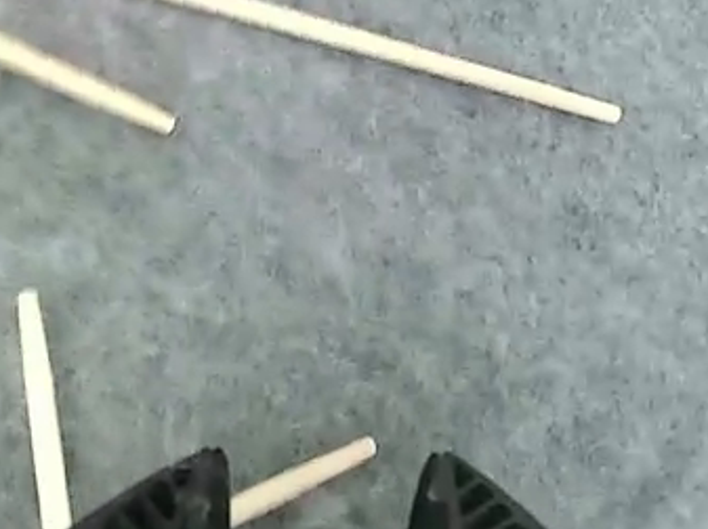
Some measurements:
I want to know how far pixel 515,187 is from the camera.
(1) 59.8 cm
(2) 40.0 cm
(3) 26.7 cm
(4) 17.9 cm

3

depth from camera for pixel 330,351
(1) 22.4 cm
(2) 49.0 cm

1

From this vantage point, how far off is pixel 106,7?
(1) 36.7 cm
(2) 22.2 cm
(3) 13.5 cm

2

Do you think pixel 595,168 or pixel 286,95 is closer to the camera?
(1) pixel 286,95
(2) pixel 595,168

1

camera to pixel 251,101 distance pls
(1) 13.0 cm
(2) 23.3 cm

2

depth of pixel 110,206
(1) 20.8 cm
(2) 11.1 cm
(3) 72.7 cm
(4) 38.8 cm

1

